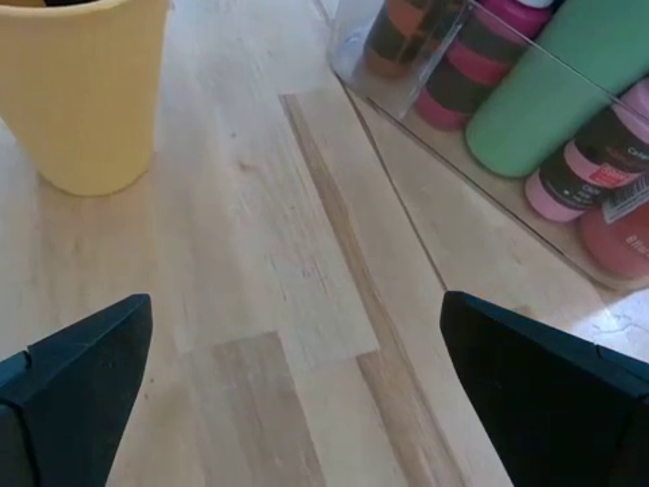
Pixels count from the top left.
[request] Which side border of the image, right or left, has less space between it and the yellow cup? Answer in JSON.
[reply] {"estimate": "left"}
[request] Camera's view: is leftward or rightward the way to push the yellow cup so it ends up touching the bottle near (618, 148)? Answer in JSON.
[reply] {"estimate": "rightward"}
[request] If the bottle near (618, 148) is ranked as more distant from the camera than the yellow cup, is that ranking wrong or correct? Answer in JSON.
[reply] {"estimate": "correct"}
